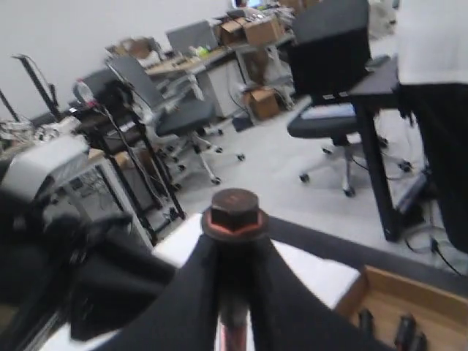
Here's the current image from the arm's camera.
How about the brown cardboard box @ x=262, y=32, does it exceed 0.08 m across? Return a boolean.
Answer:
true
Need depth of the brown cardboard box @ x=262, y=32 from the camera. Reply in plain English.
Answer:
From the lens, the brown cardboard box @ x=262, y=32 is about 3.17 m away.
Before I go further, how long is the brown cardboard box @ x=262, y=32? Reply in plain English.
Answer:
Measured end to end, the brown cardboard box @ x=262, y=32 is approximately 0.33 m.
